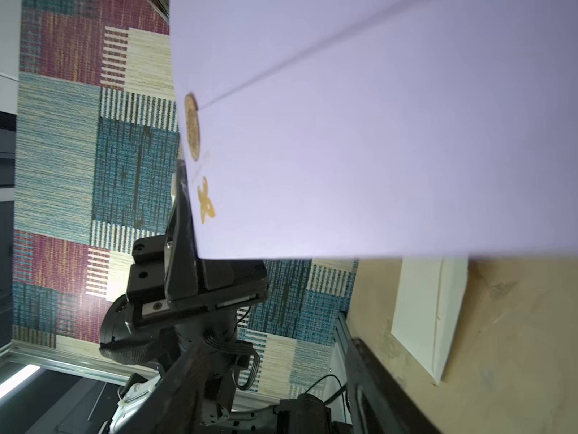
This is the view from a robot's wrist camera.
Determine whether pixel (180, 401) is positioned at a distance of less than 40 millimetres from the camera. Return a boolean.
false
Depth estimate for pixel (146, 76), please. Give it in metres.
0.59 metres
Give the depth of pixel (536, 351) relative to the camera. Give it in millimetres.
190 millimetres
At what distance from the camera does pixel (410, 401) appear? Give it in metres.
0.07 metres
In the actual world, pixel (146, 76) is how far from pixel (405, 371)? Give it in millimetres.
776 millimetres
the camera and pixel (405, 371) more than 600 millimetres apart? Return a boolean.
false
